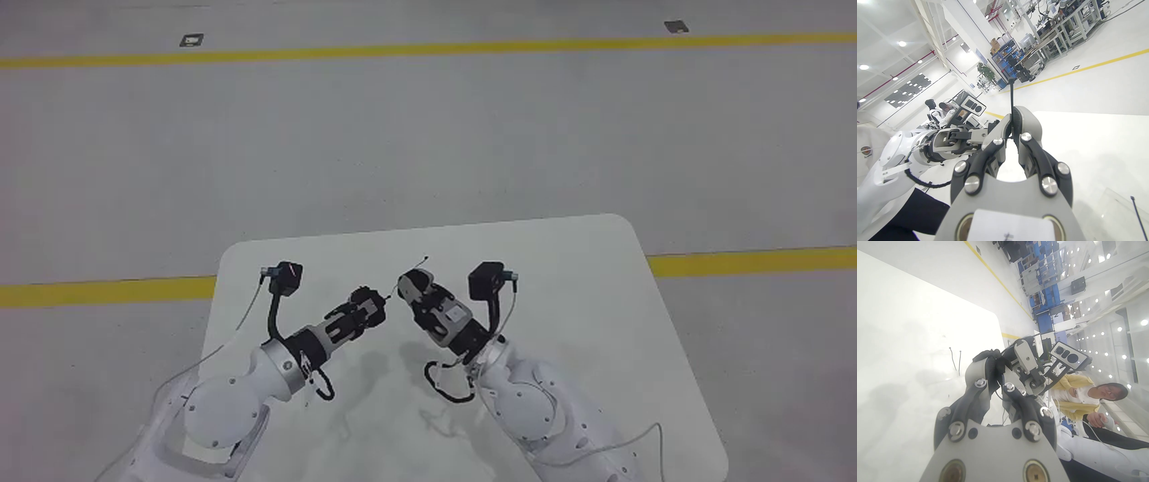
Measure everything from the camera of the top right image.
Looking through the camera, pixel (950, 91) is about 23.4 feet away.
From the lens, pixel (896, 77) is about 20.4 feet away.
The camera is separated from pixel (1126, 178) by 0.7 feet.
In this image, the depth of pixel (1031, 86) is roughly 10.6 feet.
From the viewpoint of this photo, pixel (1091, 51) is 7.2 feet away.
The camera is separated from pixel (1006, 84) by 19.2 feet.
